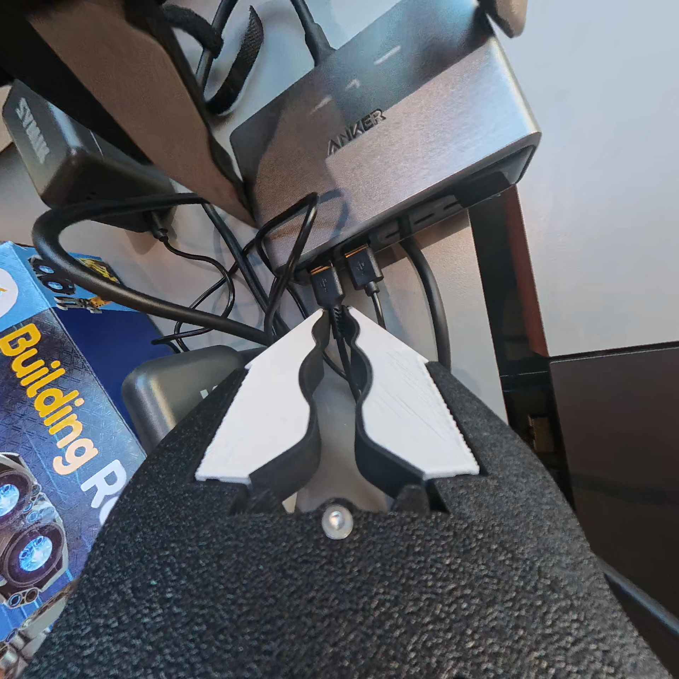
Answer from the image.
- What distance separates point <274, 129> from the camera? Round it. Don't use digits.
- Five inches
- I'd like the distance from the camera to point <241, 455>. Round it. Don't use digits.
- Three inches
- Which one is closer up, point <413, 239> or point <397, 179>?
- Point <397, 179>
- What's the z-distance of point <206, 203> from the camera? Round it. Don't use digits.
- Seven inches
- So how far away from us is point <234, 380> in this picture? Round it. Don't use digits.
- Four inches
